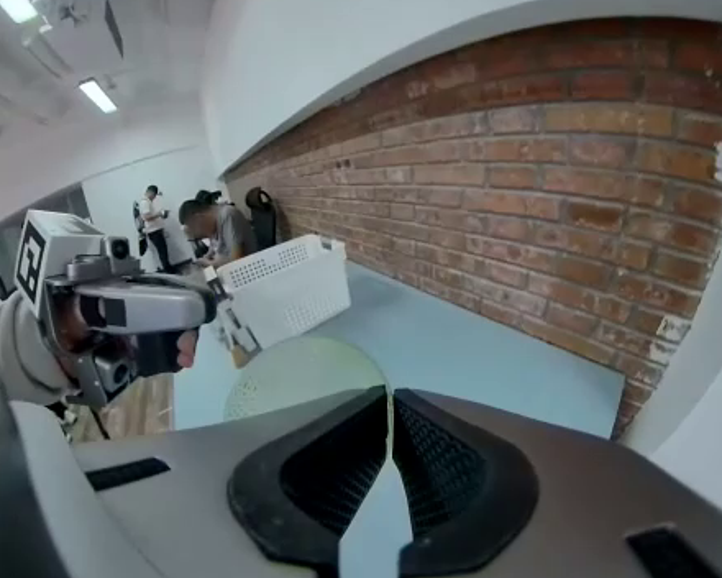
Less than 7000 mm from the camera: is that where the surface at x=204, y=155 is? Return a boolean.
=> True
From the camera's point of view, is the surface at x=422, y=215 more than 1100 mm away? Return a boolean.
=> False
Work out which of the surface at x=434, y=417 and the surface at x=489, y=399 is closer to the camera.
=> The surface at x=434, y=417
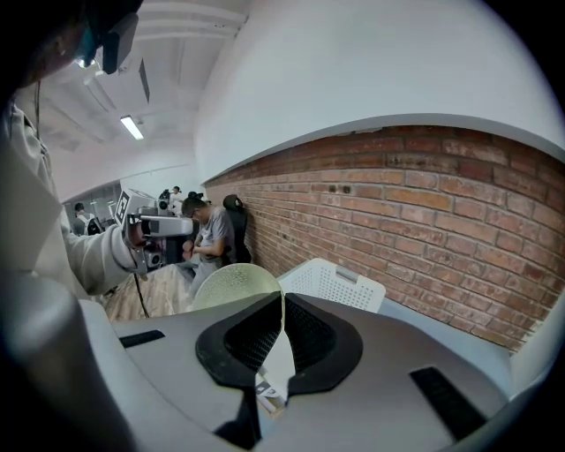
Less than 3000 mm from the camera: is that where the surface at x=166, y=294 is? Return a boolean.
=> True
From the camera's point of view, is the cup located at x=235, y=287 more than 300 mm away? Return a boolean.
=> False
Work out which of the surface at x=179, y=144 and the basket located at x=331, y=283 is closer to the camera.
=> The basket located at x=331, y=283
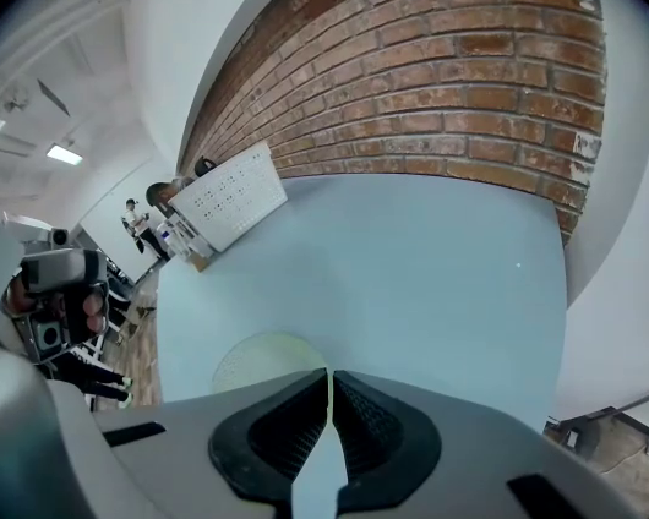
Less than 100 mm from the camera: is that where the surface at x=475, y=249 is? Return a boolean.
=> False
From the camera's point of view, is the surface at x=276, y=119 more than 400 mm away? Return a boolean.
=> True
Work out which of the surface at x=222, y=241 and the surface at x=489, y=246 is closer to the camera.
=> The surface at x=489, y=246
